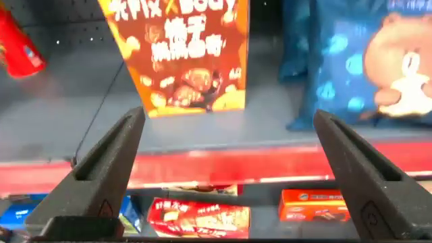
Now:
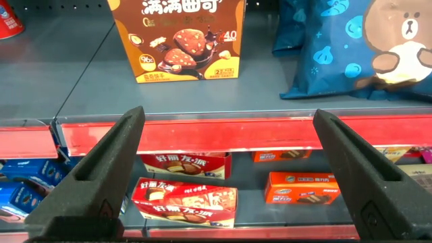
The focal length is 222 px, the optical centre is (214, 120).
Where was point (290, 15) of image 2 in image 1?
[294, 42]
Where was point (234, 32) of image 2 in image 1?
[239, 69]
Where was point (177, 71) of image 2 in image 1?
[186, 105]
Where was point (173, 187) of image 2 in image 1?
[187, 207]
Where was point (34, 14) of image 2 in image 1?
[55, 48]
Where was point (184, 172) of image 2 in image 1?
[197, 190]
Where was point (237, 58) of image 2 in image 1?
[243, 91]
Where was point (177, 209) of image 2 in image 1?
[191, 229]
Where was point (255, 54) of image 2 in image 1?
[261, 82]
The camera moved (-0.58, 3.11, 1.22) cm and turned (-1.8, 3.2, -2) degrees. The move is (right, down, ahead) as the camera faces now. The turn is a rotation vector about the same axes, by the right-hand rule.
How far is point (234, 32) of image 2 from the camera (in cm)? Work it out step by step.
Match in image 1: (239, 69)
Lens distortion: small
With the camera's turn undone = (239, 69) rotated by (1.8, -3.2, 2) degrees = (229, 63)
Parallax in y = 63 - 32 = 31 px
Pixels from centre = 63 - 120 = -57 px
Depth = (focal length * move down - pixels from centre * move ahead) / parallax = (222 * 3.11 - (-57) * 1.22) / 31 = (690.42 - (-69.54)) / 31 = 759.96 / 31 = 24.5 cm
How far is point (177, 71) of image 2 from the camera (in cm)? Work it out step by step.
Match in image 1: (186, 105)
Lens distortion: small
With the camera's turn undone = (186, 105) rotated by (1.8, -3.2, 2) degrees = (174, 97)
Parallax in y = 97 - 71 = 26 px
Pixels from centre = 97 - 120 = -23 px
Depth = (focal length * move down - pixels from centre * move ahead) / parallax = (222 * 3.11 - (-23) * 1.22) / 26 = (690.42 - (-28.06)) / 26 = 718.48 / 26 = 27.6 cm
